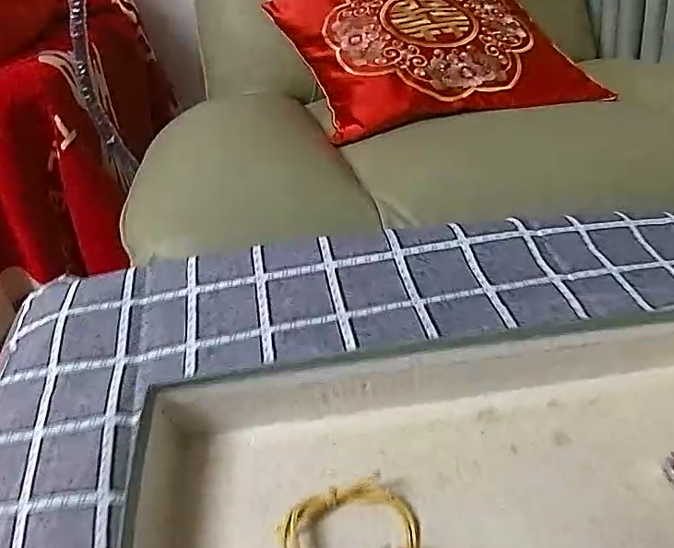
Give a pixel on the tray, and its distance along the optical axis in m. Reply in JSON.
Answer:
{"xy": [461, 374], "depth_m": 0.223}

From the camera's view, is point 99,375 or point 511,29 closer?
point 99,375

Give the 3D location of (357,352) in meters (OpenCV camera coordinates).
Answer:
(0.008, 0.030, 0.218)

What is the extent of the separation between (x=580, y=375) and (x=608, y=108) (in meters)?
0.637

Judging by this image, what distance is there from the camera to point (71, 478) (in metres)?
0.216

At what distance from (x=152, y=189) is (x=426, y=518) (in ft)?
1.589

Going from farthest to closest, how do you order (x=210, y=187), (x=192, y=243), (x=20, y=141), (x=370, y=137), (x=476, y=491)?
(x=370, y=137)
(x=20, y=141)
(x=210, y=187)
(x=192, y=243)
(x=476, y=491)

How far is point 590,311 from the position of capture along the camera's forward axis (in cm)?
27.4

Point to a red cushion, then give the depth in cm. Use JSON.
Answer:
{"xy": [433, 41], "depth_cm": 76.7}

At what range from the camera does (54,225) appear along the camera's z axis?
0.684m

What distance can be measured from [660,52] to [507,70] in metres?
0.504

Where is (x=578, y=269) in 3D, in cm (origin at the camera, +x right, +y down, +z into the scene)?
(13.6, -0.6, 30.4)

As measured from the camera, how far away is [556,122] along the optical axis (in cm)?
68.9

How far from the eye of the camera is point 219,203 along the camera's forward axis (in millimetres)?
535

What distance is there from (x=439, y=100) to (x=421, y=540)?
644 mm

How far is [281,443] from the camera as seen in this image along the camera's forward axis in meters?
0.220

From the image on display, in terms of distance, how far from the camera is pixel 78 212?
2.232ft

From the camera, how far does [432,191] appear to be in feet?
1.934

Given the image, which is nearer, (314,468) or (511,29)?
(314,468)
